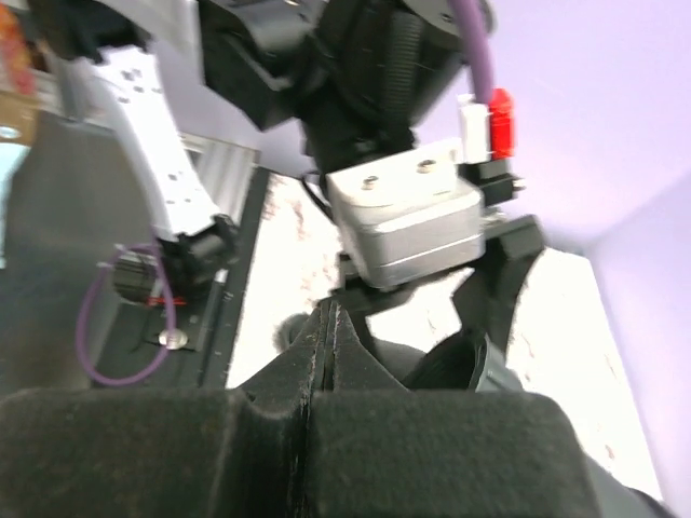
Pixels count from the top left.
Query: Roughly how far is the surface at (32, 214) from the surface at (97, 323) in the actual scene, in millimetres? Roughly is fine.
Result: 190 millimetres
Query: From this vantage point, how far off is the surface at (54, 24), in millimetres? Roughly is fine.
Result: 356 millimetres
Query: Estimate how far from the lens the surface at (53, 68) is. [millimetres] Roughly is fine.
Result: 631 millimetres
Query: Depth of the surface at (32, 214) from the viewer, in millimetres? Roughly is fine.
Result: 584 millimetres
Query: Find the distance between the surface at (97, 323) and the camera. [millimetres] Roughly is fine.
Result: 544 millimetres
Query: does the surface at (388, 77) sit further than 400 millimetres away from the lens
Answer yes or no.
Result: No
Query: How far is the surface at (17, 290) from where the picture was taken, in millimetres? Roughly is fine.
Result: 531 millimetres
